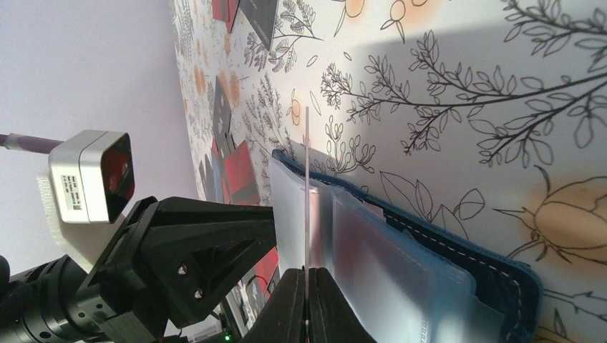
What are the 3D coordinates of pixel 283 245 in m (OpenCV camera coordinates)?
(-0.013, 0.043, 0.185)

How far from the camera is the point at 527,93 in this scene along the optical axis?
6.4 cm

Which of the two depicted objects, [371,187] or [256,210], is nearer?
[371,187]

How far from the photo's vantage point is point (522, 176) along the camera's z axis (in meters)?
0.068

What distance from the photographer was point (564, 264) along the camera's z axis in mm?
64

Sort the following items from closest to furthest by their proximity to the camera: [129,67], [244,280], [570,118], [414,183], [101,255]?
1. [570,118]
2. [414,183]
3. [101,255]
4. [244,280]
5. [129,67]

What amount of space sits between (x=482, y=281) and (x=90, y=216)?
175 mm

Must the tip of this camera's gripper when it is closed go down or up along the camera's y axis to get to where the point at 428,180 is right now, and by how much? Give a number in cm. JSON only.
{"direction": "up", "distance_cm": 3.2}

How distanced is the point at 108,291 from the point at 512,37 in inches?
7.69

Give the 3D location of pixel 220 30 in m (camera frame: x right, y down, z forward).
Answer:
(-0.073, -0.125, 0.266)

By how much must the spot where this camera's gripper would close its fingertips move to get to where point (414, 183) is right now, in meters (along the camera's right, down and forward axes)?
(0.033, -0.031, 0.002)

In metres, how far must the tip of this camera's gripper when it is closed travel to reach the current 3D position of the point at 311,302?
0.023

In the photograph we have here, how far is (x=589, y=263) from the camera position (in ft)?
0.197

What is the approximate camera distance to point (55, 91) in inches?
21.09

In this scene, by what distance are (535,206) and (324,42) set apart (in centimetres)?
9.7

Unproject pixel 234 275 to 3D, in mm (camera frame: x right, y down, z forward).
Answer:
(-46, 67, 202)

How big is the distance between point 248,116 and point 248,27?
6.5cm

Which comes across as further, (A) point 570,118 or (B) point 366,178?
(B) point 366,178

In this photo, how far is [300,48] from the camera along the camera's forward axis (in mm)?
148

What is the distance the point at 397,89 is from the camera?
0.317ft

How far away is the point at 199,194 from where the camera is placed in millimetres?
659

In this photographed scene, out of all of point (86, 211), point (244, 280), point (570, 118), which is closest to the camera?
point (570, 118)

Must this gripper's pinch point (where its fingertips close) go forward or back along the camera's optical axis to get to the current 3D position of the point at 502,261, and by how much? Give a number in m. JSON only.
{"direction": "back", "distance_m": 0.021}

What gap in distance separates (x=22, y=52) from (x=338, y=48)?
0.632 metres

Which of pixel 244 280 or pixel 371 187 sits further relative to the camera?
pixel 244 280

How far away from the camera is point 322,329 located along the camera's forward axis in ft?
0.194

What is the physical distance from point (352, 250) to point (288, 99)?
93 millimetres
